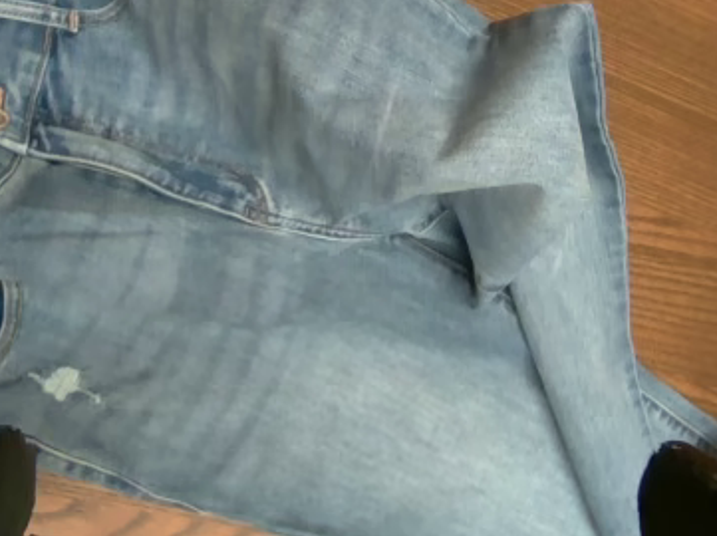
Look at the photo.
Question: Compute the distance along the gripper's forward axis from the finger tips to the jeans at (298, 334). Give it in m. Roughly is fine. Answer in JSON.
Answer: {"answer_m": 0.27}

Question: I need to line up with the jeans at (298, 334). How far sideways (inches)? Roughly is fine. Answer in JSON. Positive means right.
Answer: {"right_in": -1}

